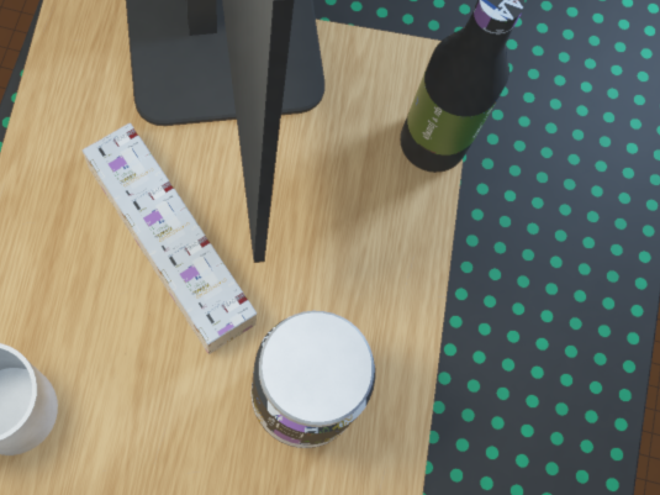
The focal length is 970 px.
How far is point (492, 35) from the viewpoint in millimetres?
664

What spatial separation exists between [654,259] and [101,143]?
1.577ft

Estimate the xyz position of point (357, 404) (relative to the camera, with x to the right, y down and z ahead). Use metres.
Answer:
(0.018, 0.106, 0.665)

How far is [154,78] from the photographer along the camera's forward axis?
33.49 inches

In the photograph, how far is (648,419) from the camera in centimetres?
153.4

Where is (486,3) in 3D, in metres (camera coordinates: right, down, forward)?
(0.103, -0.161, 0.648)

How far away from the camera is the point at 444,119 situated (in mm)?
761

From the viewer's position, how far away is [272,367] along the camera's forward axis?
0.67 m

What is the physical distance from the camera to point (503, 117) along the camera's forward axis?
885mm

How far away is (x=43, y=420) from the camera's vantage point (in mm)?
725

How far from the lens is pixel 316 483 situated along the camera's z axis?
771mm

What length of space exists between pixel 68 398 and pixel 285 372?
0.21 meters

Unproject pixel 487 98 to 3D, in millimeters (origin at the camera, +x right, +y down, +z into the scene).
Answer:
(116, -110, 728)

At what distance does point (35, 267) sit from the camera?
80.0cm
